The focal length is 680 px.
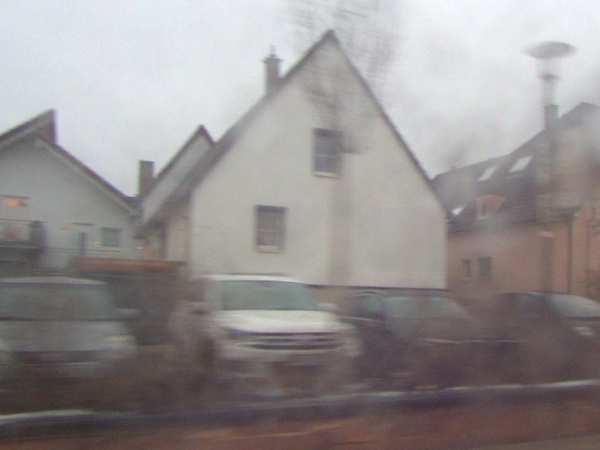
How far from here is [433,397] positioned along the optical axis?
5512mm

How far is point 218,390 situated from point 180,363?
36 centimetres

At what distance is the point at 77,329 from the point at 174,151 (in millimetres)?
28966

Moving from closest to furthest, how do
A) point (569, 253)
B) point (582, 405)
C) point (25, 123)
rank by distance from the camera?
point (582, 405) < point (569, 253) < point (25, 123)

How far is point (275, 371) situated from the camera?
638 cm

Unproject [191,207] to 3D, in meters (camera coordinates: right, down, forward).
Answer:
(-3.07, -0.45, 20.22)

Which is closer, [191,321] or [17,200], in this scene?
[191,321]

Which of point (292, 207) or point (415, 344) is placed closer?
point (415, 344)

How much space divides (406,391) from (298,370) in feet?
4.68

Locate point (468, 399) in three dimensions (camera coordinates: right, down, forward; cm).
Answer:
(144, 143, 561)

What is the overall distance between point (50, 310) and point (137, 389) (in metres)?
0.89

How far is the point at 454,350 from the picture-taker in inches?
263

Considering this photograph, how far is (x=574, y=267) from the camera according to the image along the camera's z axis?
2778 centimetres

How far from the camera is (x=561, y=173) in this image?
8.60 metres

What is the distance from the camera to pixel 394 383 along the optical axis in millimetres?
5750

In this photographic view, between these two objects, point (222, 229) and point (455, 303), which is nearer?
point (455, 303)

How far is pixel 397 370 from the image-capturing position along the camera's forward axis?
6853mm

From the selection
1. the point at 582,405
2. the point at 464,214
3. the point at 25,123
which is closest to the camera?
the point at 582,405

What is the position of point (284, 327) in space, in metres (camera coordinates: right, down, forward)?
(-0.17, 1.14, 7.88)

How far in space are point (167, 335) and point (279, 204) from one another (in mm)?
15517

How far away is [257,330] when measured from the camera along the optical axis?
7822mm

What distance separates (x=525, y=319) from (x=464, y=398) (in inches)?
69.6

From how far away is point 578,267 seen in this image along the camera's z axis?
27.8 metres
